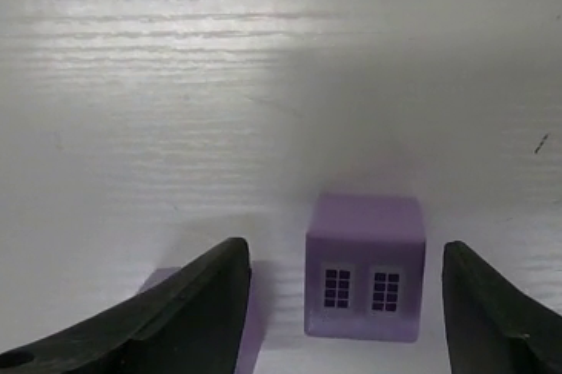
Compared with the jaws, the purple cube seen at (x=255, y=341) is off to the left.
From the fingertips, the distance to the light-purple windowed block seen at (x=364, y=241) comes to 0.7 centimetres.
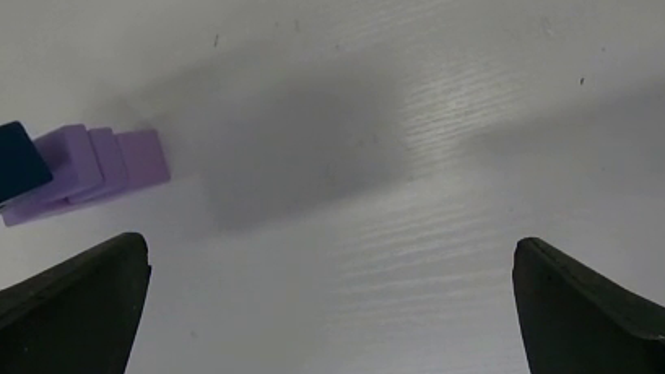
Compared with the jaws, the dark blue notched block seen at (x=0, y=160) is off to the left.
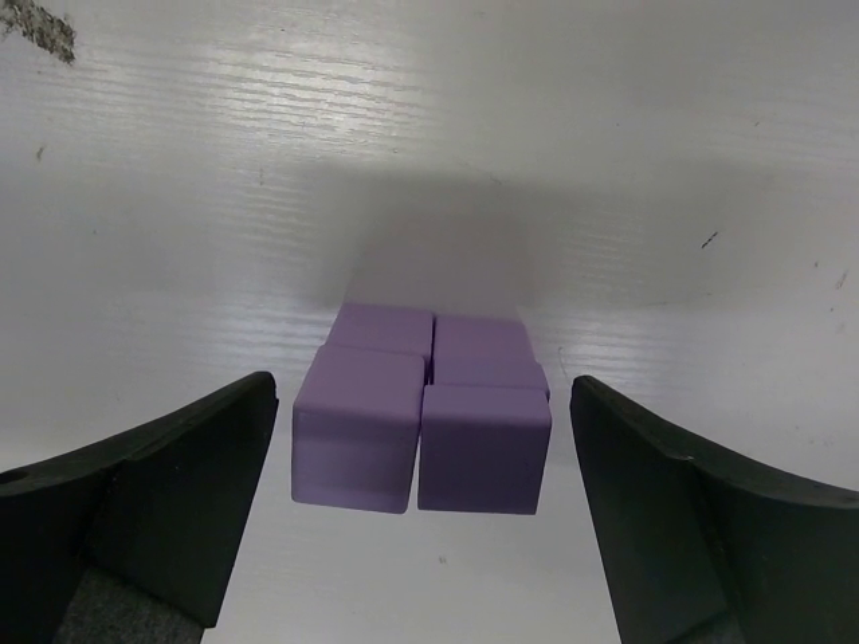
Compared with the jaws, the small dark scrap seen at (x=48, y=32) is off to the left.
